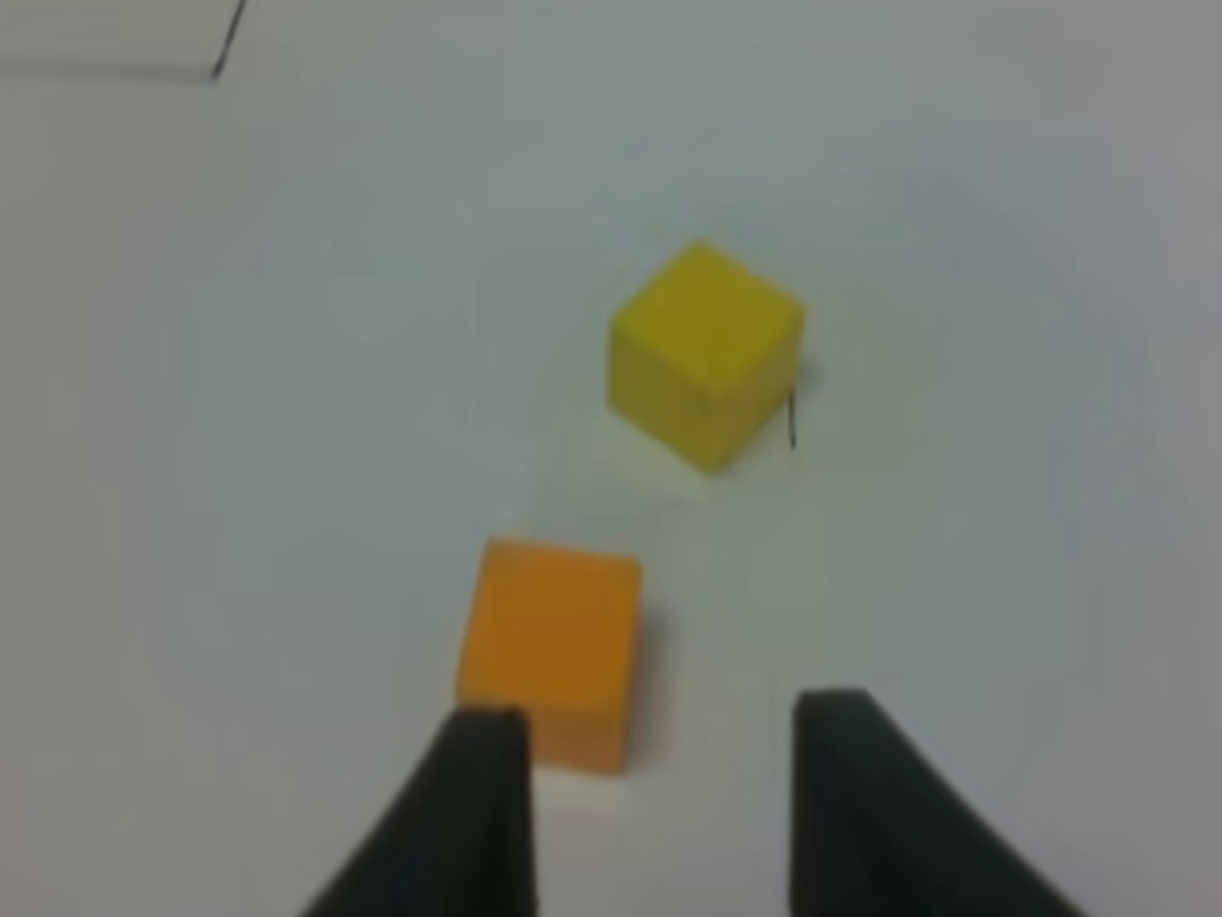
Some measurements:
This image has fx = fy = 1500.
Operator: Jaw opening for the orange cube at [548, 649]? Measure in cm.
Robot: 4.1
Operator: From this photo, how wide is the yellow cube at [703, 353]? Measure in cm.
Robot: 5.4
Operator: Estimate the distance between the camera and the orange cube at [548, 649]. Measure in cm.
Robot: 35.9
